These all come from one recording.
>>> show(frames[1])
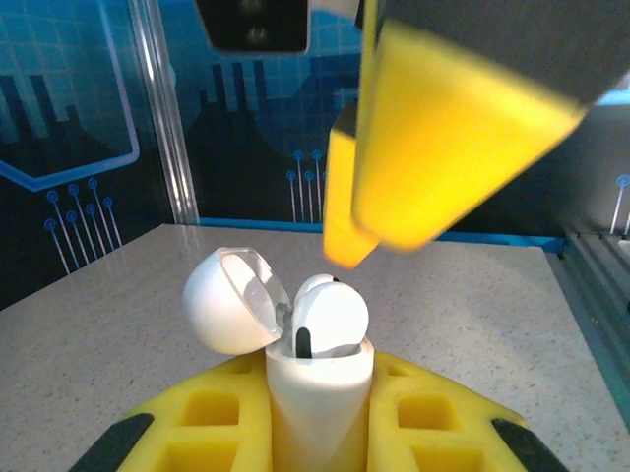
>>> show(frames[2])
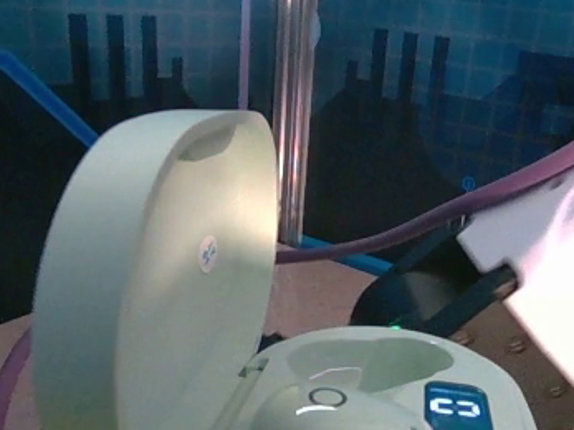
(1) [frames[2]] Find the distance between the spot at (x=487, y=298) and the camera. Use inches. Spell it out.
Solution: seven inches
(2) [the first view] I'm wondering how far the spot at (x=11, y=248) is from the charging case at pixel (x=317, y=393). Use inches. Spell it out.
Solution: twenty-five inches
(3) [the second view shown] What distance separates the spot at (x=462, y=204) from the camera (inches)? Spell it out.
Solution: nine inches
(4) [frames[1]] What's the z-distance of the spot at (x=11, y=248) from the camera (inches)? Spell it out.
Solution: twenty-one inches
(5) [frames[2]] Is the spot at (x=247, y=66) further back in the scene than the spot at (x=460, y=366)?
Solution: yes
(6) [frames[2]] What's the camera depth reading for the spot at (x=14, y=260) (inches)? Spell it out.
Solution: twenty-six inches
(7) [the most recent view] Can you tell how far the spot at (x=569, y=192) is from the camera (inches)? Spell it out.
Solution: seven inches
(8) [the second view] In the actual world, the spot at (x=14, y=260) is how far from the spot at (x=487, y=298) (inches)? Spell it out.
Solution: twenty-three inches
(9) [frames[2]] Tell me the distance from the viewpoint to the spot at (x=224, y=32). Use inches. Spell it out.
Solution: thirty-two inches
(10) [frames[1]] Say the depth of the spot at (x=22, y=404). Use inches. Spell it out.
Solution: fourteen inches
